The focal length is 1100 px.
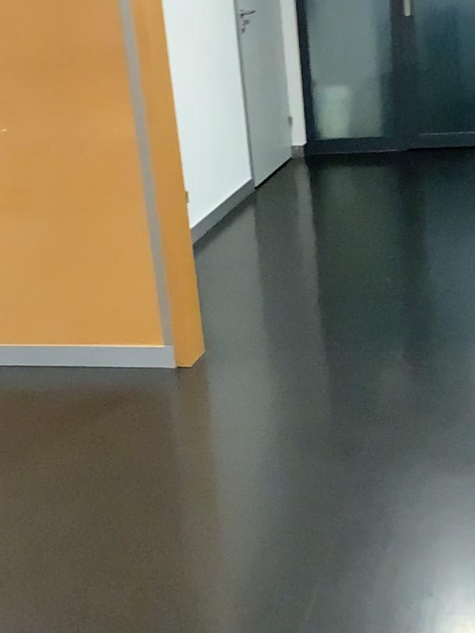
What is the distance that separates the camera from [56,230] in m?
3.85

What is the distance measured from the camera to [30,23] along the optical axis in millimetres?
3616

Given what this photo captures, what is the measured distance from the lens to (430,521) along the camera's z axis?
2.71 m

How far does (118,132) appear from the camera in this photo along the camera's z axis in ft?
11.9

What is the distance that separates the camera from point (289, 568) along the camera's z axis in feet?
8.47

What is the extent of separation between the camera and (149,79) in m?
3.63

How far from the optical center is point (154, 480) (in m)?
3.09

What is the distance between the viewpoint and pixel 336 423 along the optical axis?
3.31 m

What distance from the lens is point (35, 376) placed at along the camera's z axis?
394 cm
